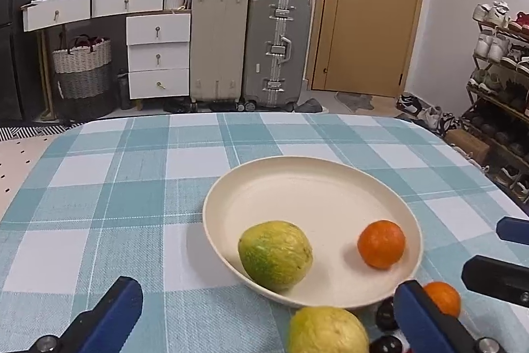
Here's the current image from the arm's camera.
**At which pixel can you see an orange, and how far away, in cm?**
[381, 244], 26.6 centimeters

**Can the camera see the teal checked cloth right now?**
Yes.

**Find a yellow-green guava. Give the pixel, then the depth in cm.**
[274, 256], 22.6 centimeters

